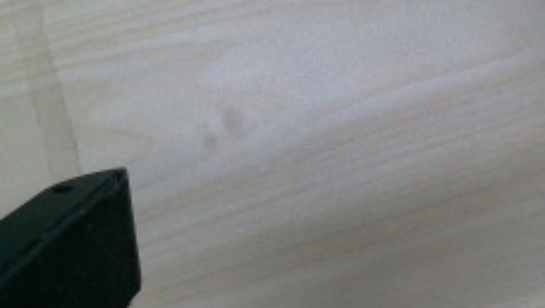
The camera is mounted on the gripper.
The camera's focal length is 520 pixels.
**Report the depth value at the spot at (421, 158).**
That's 15.3 cm.

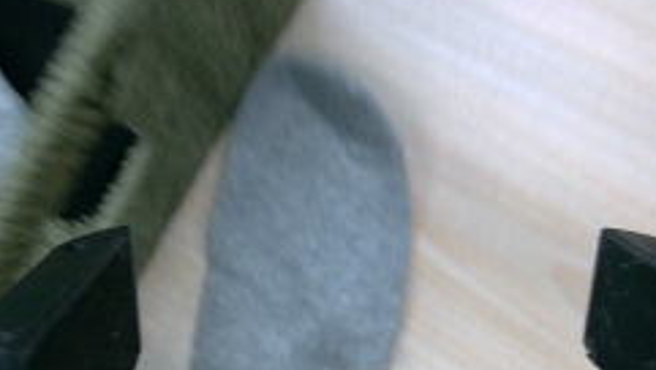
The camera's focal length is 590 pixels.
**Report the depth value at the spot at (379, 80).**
That's 23.1 cm.

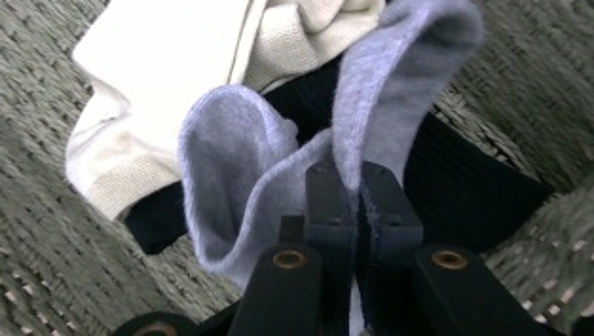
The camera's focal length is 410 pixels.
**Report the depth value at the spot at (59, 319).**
That's 20.2 cm.

